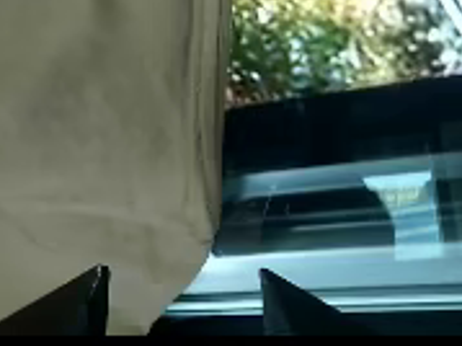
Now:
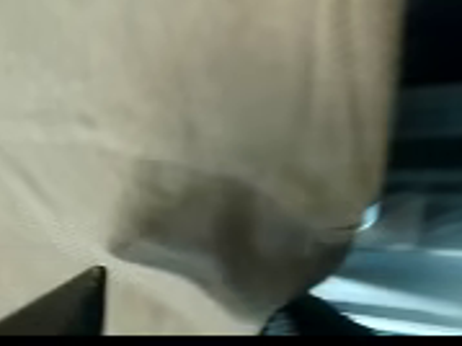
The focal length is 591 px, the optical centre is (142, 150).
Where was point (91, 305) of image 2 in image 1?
on the gripper
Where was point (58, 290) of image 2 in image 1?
on the gripper
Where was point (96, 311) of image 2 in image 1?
on the gripper
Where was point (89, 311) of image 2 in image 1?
on the gripper
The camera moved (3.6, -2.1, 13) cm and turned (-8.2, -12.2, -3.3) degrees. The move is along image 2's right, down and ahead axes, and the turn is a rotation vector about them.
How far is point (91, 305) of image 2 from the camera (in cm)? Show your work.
Same point in image 1: it moves with the camera, so can't triangulate
Estimated depth ≈ 17.6 cm
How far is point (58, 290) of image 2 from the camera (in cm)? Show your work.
Same point in image 1: it moves with the camera, so can't triangulate
Estimated depth ≈ 16.8 cm
